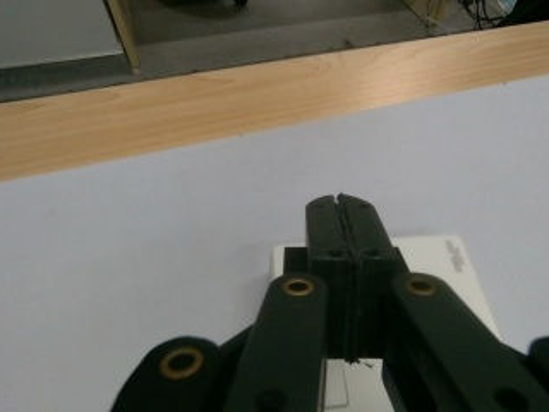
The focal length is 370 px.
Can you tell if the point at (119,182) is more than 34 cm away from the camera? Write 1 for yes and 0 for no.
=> 0
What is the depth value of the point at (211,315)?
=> 16.7 cm.
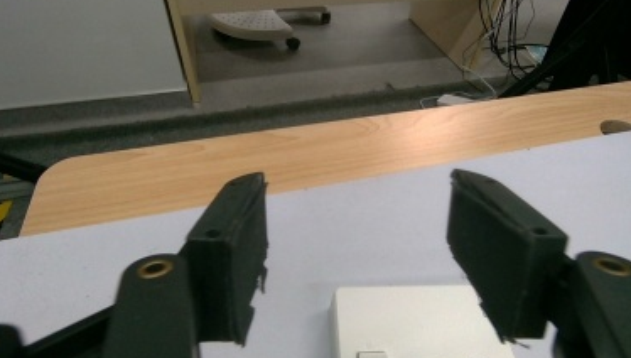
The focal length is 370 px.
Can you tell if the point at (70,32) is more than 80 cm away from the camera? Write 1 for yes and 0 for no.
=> 1
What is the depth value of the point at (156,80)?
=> 126.4 cm.
